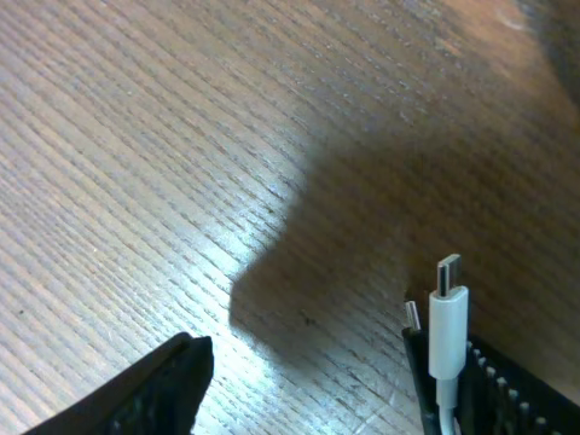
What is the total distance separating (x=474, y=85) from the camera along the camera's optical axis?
0.080 m

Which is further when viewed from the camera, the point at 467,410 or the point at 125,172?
the point at 125,172

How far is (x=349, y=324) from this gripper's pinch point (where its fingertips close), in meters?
0.011

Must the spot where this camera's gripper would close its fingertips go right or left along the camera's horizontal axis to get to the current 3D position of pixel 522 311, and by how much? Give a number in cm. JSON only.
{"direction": "right", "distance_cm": 4.5}

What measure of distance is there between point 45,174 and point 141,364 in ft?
0.237

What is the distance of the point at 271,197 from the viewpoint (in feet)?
0.329

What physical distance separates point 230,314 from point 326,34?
0.250 feet

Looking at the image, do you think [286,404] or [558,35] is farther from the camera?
[286,404]

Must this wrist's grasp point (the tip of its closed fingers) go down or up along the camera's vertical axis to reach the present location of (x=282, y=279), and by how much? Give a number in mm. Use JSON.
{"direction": "up", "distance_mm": 18}

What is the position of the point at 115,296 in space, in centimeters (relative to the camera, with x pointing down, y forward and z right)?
(2.4, 12.2, -5.1)

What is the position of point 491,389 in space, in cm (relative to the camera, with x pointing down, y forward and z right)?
(3.5, 7.5, 4.0)

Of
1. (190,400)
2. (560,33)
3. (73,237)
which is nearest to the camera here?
(560,33)

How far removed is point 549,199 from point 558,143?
12 mm

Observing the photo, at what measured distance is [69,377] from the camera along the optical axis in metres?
0.135

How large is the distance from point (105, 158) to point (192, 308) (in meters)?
0.048

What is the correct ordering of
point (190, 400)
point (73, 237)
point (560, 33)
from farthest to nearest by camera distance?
point (73, 237) > point (190, 400) > point (560, 33)

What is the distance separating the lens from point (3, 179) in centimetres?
12.6

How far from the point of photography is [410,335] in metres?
0.094

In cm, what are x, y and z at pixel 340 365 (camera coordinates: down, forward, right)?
(4.0, 10.4, 1.4)

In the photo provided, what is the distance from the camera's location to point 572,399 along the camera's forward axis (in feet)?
0.284

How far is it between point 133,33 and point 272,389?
102 mm

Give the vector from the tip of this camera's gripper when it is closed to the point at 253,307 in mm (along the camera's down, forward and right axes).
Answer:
(-9, 14, -19)

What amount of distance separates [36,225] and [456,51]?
12.6 centimetres

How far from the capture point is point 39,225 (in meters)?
0.125

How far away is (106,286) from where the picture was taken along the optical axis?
12.2cm

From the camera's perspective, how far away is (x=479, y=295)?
0.291 feet

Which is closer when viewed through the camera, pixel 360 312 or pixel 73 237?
pixel 360 312
